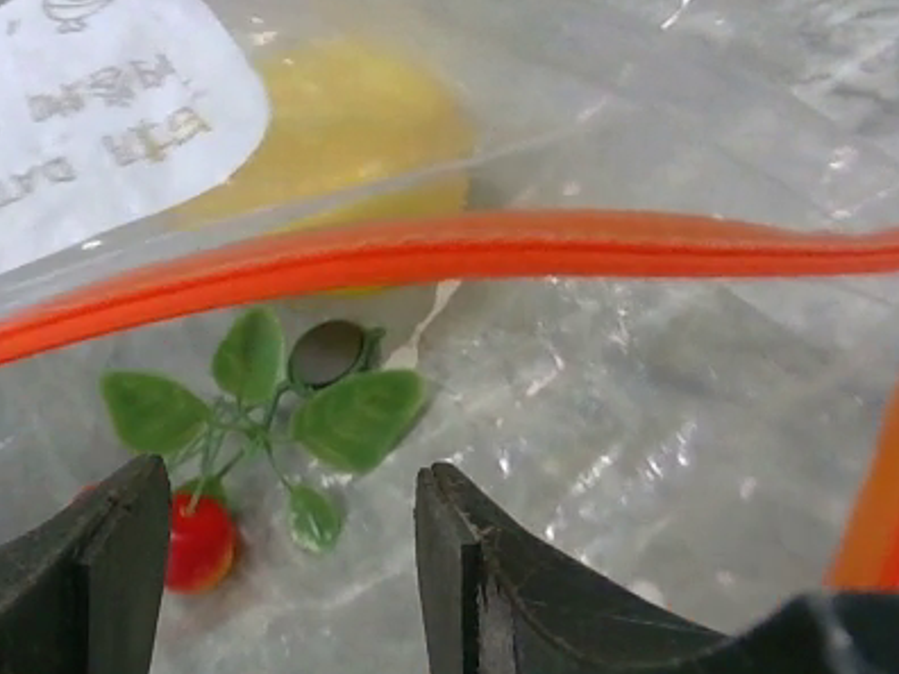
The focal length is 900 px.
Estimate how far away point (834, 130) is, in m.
0.181
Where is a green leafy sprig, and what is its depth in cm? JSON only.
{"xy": [266, 414], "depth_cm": 23.9}
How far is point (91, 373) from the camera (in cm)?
29.4
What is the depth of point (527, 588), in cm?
8.9
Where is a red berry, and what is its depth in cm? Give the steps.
Position in the image: (196, 541)
Endpoints: (200, 590), (207, 497)
Span in the image = √((207 − 200)² + (590 − 497)²) = 93 px
Physical span ≈ 2.3 cm
Depth = focal length × physical span / span in the image = 900 × 2.3 / 93 = 22.3 cm
